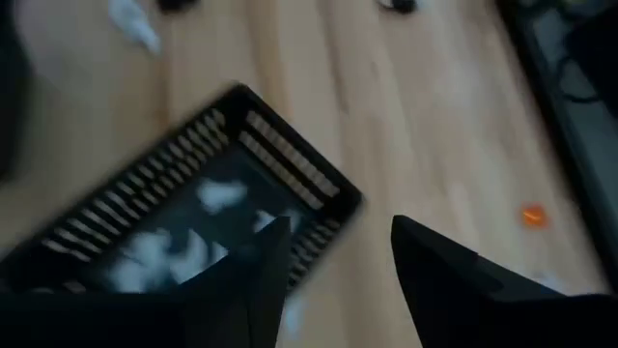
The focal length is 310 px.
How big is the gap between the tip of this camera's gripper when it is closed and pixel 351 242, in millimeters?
148

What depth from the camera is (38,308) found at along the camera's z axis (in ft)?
0.116

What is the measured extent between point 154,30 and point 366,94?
19.1cm

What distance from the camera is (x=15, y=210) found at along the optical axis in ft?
0.629

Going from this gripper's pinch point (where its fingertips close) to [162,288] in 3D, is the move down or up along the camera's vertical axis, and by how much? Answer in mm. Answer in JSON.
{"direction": "down", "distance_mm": 52}

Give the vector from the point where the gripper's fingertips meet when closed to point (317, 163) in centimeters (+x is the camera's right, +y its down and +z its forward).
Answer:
(-0.7, -2.5, 9.0)

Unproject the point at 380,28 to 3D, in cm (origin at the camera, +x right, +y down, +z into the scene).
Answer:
(7.4, -15.7, 33.6)

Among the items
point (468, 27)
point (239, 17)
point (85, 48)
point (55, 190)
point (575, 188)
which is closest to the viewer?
point (55, 190)

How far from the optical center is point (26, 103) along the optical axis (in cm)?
21.3

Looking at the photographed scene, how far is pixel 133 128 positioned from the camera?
0.755ft

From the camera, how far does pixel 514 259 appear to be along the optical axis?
29.4 cm

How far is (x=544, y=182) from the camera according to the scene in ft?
1.114

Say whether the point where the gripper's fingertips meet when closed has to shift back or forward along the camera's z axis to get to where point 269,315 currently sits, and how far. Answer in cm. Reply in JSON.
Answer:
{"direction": "back", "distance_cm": 3.1}

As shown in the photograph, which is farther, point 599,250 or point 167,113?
point 599,250

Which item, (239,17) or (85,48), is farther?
(239,17)

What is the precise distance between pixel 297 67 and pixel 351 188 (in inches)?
5.82

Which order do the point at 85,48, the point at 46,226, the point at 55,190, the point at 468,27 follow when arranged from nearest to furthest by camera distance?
the point at 46,226, the point at 55,190, the point at 85,48, the point at 468,27

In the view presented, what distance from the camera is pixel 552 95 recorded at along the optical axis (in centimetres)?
35.0

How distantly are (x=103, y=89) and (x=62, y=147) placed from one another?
52 millimetres

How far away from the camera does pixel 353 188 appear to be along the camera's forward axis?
19.9 centimetres

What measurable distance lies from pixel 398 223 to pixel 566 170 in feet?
1.133

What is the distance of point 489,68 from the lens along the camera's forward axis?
372 millimetres

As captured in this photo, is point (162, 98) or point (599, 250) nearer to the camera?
point (162, 98)

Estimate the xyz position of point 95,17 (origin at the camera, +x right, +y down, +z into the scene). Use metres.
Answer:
(-0.172, -0.124, 0.247)

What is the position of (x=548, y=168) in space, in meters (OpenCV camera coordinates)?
(0.261, -0.007, 0.342)

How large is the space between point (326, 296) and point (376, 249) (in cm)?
5.6

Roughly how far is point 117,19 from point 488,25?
1.369 ft
